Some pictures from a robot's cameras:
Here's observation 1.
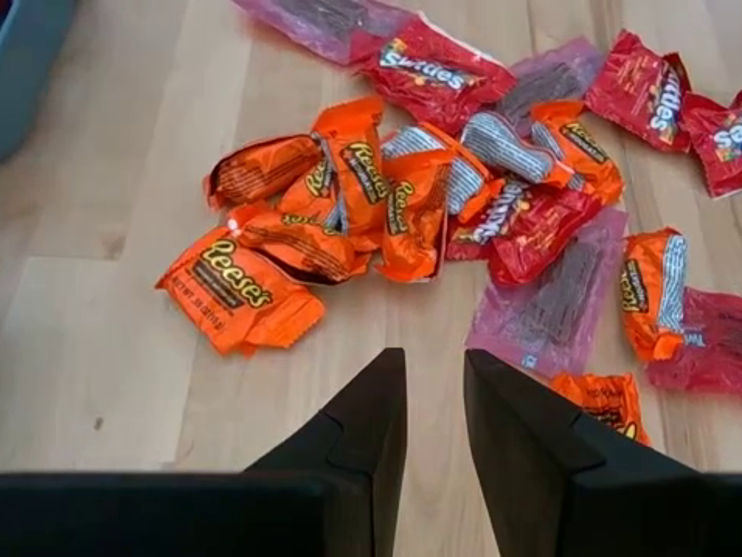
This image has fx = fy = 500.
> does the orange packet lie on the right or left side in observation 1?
left
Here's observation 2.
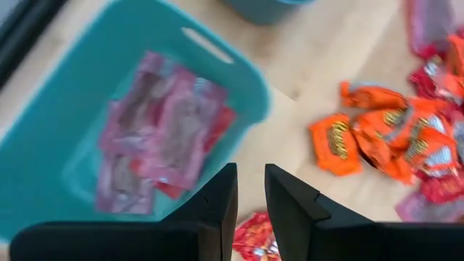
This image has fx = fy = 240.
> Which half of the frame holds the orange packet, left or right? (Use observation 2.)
right
